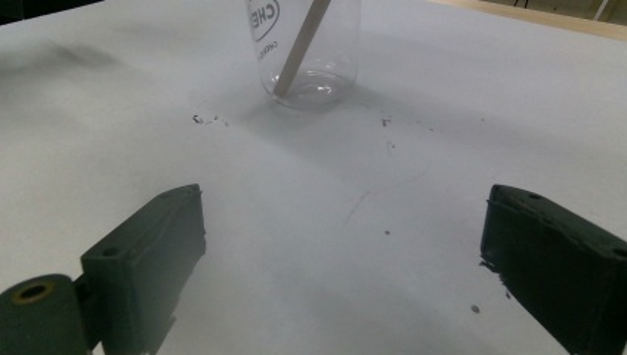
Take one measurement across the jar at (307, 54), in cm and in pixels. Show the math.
Actual size ≈ 7.0 cm
Edges: (256, 54), (357, 54)
Size in the image = 357 - 256 = 101 px
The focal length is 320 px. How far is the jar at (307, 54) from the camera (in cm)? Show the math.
Distance from the camera = focal length × actual size / size in the image = 320 × 7.0 / 101 = 22.2 cm
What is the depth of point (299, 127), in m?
0.220
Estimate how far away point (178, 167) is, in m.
0.196
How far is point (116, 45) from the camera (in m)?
0.337
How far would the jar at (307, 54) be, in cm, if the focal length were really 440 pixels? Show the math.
Distance from the camera = focal length × actual size / size in the image = 440 × 7.0 / 101 = 30.5 cm
